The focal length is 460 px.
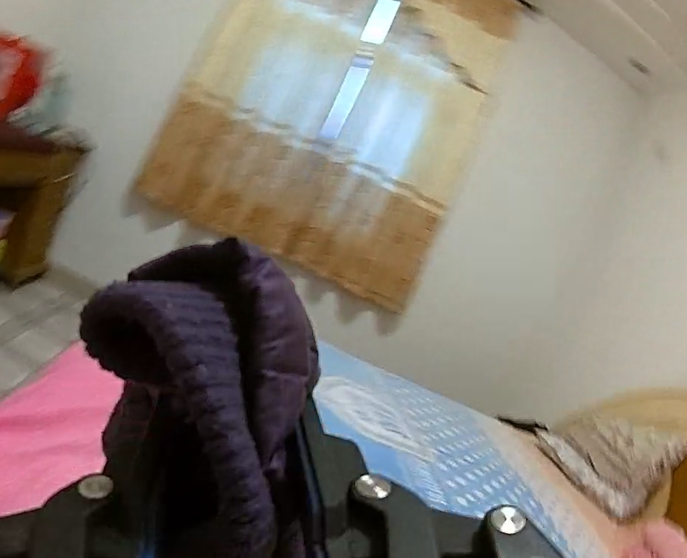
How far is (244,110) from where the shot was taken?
6.294 ft

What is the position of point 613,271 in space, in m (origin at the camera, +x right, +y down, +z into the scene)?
(1.448, -0.047, 2.103)

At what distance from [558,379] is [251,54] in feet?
7.15

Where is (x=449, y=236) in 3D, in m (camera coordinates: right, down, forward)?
(0.526, -0.207, 2.187)

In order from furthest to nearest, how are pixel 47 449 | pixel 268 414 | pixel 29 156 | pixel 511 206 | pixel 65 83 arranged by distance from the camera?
1. pixel 511 206
2. pixel 65 83
3. pixel 29 156
4. pixel 47 449
5. pixel 268 414

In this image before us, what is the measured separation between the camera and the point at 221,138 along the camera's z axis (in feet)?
6.29

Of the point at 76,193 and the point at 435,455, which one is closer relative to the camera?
the point at 435,455

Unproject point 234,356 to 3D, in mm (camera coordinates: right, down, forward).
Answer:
(-21, 15, 88)

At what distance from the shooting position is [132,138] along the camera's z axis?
1882mm

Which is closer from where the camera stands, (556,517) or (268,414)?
(268,414)

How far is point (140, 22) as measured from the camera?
1789 mm

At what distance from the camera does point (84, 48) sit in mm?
1753

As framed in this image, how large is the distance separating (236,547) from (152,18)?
2.33 m

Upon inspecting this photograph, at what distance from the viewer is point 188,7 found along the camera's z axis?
5.977 feet

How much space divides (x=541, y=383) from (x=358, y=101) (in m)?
1.71

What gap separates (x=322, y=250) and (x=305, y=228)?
5.06 inches

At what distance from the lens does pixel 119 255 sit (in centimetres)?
195.9

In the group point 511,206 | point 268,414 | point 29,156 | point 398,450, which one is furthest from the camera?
point 511,206

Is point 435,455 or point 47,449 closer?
point 47,449

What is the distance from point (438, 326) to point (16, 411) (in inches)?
80.59

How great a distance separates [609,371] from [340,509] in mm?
2199

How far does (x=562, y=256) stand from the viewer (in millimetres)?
2300

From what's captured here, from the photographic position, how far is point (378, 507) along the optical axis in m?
0.07
